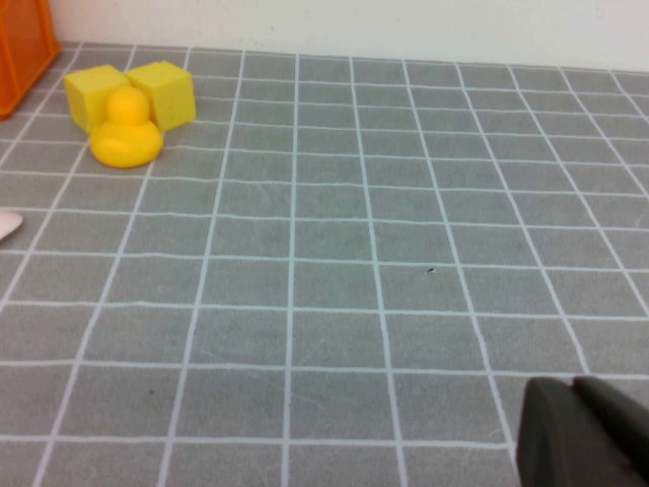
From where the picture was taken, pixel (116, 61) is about 20.6 in away.
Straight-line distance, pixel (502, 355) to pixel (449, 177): 6.4 in.
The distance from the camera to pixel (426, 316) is 13.2 in.
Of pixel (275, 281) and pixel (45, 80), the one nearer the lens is pixel (275, 281).
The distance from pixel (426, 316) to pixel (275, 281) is 3.4 in.
